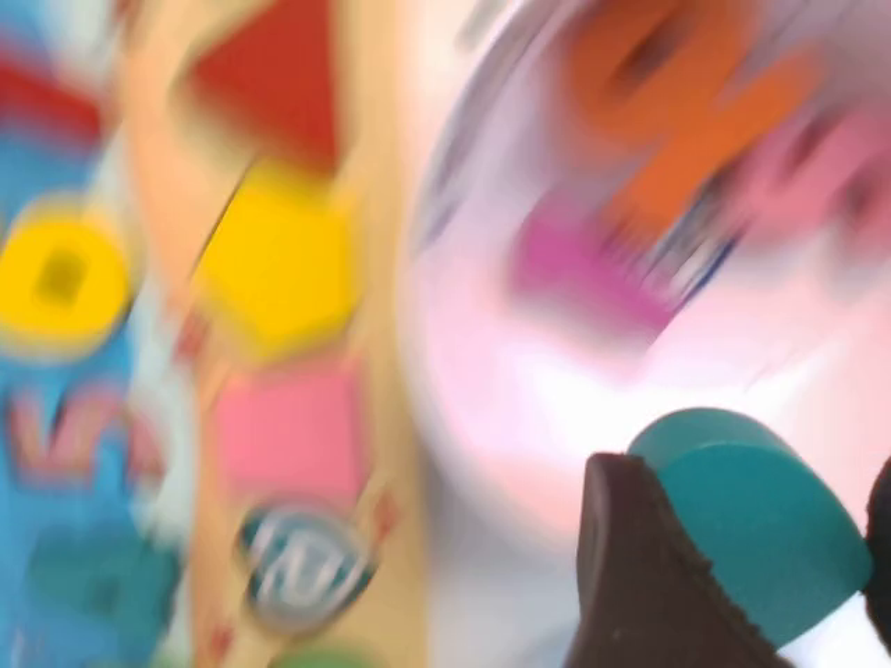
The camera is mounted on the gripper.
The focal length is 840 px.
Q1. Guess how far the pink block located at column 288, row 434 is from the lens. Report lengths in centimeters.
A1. It's roughly 20.9 centimeters from the lens.

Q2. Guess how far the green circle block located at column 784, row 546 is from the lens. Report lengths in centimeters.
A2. It's roughly 11.9 centimeters from the lens.

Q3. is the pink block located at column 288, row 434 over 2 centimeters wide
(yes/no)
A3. yes

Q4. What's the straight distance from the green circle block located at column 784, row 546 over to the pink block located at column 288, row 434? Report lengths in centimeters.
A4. 12.5 centimeters

